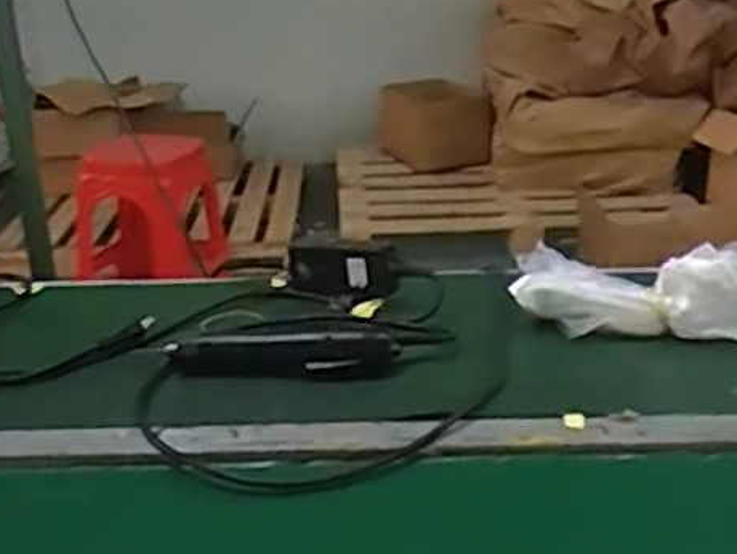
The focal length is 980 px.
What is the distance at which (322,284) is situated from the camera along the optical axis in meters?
1.02

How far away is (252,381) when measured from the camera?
2.797 ft

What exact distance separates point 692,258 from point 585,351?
12.9 centimetres

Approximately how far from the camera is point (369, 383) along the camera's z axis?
33.92 inches

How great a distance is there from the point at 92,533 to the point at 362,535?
20.0 centimetres

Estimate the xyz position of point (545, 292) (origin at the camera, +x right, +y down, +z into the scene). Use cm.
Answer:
(16.8, 1.4, 93.7)

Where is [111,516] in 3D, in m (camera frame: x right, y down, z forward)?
(-0.191, 0.178, 0.725)

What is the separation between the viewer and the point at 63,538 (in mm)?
724

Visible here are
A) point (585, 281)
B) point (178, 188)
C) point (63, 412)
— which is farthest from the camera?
point (178, 188)

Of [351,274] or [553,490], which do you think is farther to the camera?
[351,274]

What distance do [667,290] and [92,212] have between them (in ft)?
7.20

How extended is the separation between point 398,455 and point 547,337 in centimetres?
24.4

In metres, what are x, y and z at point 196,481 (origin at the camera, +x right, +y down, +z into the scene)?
(-0.131, 0.156, 0.745)

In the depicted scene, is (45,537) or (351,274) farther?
(351,274)

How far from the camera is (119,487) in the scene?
742mm

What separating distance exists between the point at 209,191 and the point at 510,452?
225.5 cm

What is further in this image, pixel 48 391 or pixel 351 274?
pixel 351 274

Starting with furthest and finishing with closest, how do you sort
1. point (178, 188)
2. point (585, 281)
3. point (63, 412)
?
1. point (178, 188)
2. point (585, 281)
3. point (63, 412)

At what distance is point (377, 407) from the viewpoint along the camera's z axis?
2.811ft

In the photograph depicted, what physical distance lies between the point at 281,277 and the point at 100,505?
37.8 cm

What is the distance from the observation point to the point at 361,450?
0.76m

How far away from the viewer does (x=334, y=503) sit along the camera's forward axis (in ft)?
2.40

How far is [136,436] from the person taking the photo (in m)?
0.78
